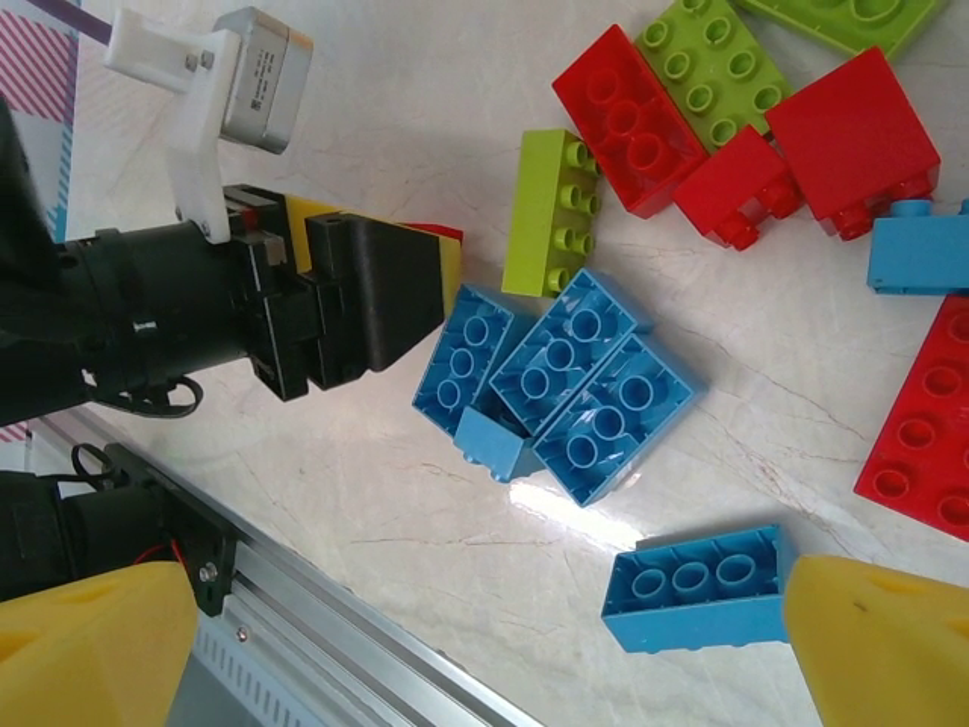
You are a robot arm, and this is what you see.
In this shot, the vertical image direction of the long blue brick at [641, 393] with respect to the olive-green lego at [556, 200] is down.
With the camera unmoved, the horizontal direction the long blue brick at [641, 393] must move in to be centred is left.
